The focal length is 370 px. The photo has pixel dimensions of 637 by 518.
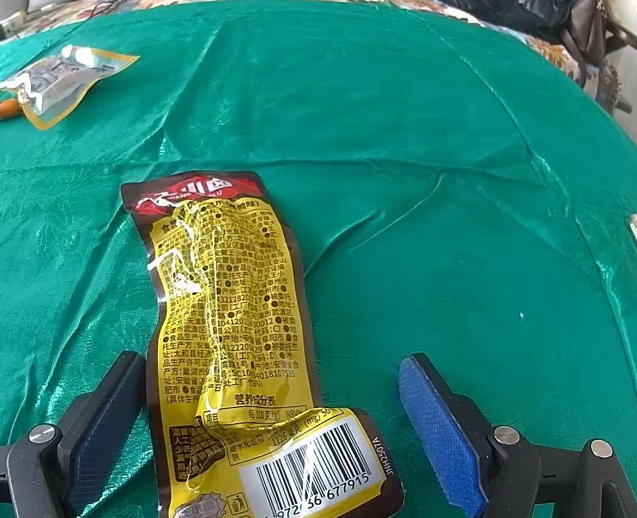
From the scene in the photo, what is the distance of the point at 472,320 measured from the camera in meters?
0.133

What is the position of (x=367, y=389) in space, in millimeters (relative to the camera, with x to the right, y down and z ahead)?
(17, 42, 114)

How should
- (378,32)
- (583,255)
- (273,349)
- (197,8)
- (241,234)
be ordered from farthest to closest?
(197,8), (378,32), (583,255), (241,234), (273,349)

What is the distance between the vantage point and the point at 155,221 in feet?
0.460

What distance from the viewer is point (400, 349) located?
0.124m

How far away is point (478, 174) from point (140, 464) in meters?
0.205

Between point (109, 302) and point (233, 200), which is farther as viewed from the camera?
point (233, 200)

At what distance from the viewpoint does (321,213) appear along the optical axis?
159mm

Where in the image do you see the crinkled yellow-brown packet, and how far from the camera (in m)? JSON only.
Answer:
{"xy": [238, 361], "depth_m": 0.098}

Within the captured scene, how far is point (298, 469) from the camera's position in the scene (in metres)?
0.078

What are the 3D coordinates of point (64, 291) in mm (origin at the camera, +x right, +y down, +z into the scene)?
(-101, 13, 123)

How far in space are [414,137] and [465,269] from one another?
0.094 meters

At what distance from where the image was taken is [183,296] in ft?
0.374

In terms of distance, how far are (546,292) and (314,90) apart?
0.611ft

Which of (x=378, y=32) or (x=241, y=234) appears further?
(x=378, y=32)

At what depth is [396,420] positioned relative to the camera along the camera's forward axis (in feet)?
0.355

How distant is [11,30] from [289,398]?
1.225 metres

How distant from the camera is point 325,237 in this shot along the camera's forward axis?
0.496 feet
